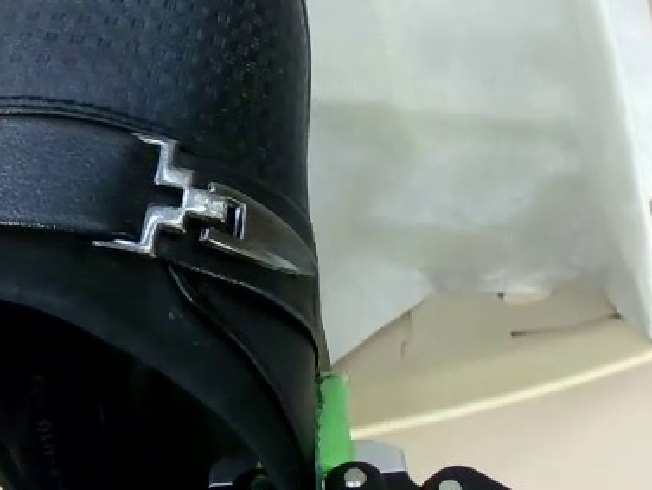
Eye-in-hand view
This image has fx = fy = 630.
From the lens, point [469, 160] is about 20.7 cm away.
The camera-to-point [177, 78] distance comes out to 9.6 cm.
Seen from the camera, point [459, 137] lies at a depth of 20.5 cm.
